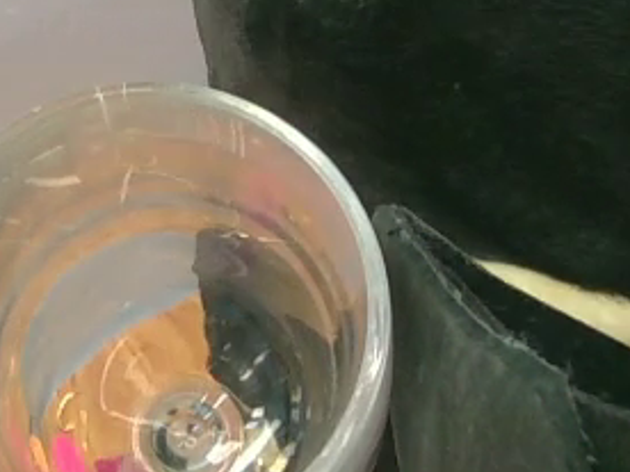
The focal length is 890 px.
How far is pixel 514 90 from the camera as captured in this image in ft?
0.614

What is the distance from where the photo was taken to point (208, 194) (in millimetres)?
134

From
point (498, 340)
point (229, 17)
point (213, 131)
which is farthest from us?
point (229, 17)

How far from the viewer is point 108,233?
0.136 meters

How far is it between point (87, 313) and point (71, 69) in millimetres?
768

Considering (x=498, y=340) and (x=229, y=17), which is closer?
(x=498, y=340)

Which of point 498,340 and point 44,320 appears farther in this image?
point 44,320

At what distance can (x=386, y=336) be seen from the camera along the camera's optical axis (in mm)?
114

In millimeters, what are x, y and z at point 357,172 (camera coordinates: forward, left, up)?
(226, -10, 16)

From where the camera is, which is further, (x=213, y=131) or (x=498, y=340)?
(x=213, y=131)

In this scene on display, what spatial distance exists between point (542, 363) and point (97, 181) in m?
0.068

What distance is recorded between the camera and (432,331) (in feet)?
0.387

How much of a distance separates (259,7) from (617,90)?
9.7cm

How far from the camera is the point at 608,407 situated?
2.92 inches

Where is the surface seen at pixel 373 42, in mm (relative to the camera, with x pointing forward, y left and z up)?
(204, -13, 45)

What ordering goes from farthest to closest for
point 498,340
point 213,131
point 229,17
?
1. point 229,17
2. point 213,131
3. point 498,340

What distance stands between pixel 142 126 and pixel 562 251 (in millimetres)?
112

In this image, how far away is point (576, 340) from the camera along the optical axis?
9.6 centimetres

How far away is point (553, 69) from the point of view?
180 mm

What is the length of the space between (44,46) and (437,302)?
0.795 meters

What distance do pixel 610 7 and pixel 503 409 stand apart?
0.334ft

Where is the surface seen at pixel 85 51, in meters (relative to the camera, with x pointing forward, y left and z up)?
(0.864, 0.231, 0.185)

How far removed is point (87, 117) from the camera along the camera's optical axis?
4.61 inches
